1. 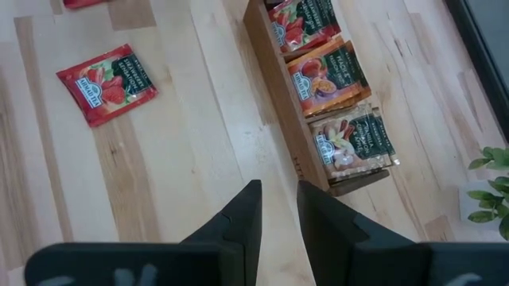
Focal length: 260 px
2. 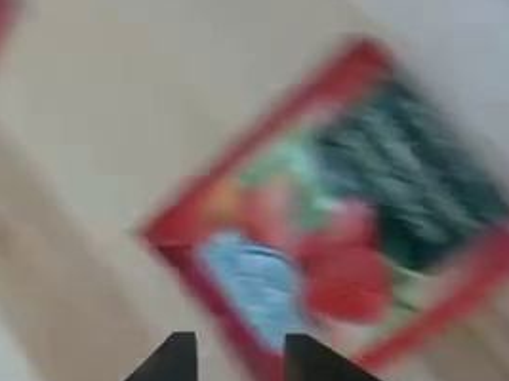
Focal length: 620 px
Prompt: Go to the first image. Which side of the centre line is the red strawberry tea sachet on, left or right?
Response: left

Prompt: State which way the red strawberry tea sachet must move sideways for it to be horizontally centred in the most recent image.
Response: left

